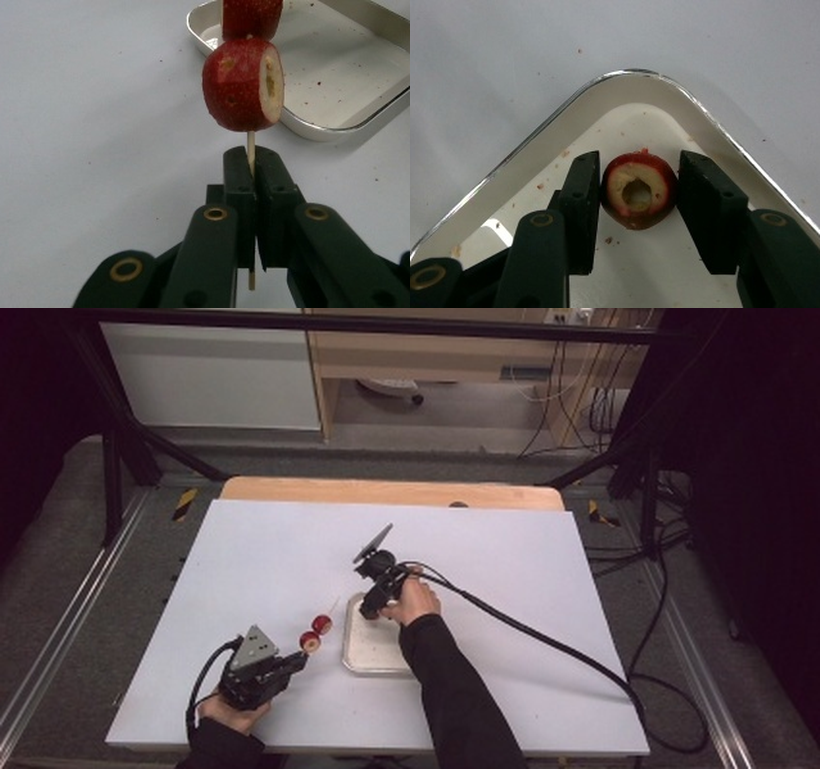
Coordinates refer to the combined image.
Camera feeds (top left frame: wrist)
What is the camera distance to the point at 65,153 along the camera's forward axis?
0.160m

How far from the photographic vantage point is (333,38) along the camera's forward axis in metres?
0.220

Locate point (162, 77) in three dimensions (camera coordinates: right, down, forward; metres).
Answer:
(-0.030, -0.053, 0.196)

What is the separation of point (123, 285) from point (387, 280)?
48 millimetres

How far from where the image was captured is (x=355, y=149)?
16.2 cm

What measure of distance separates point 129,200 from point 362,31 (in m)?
0.230

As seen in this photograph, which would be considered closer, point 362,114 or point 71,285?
point 71,285

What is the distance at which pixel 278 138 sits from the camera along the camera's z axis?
0.166m

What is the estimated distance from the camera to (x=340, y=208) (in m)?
0.141

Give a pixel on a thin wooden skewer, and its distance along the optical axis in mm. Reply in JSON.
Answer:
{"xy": [251, 145], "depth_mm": 90}

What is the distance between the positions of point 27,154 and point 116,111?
0.178 ft

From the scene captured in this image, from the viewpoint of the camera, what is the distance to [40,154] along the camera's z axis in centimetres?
16.0

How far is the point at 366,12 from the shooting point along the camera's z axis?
0.744 feet

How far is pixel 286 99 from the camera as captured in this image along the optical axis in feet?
0.595

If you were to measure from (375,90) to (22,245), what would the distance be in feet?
0.748

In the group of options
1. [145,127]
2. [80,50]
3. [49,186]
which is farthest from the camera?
[80,50]

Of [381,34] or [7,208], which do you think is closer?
[7,208]

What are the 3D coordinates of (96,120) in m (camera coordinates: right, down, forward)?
(-0.066, -0.021, 0.174)
